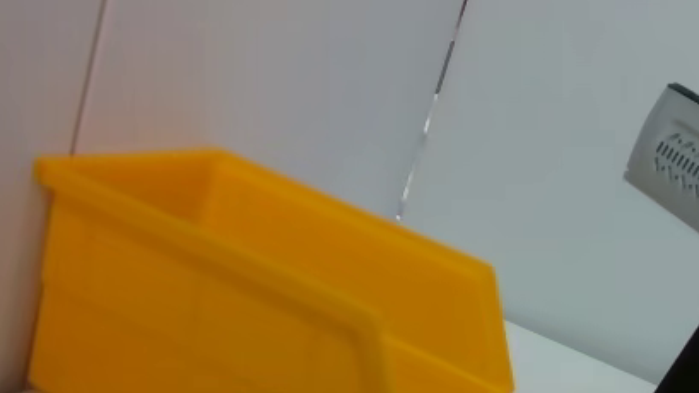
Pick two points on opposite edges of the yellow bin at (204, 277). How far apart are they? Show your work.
Actual span: about 23.7 cm
Edge pixels: (46, 262), (509, 374)
Apparent span = sqrt((509 - 46)^2 + (374 - 262)^2) = 476 px
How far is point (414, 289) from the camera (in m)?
0.573
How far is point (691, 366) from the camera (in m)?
0.441
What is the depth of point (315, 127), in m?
0.699
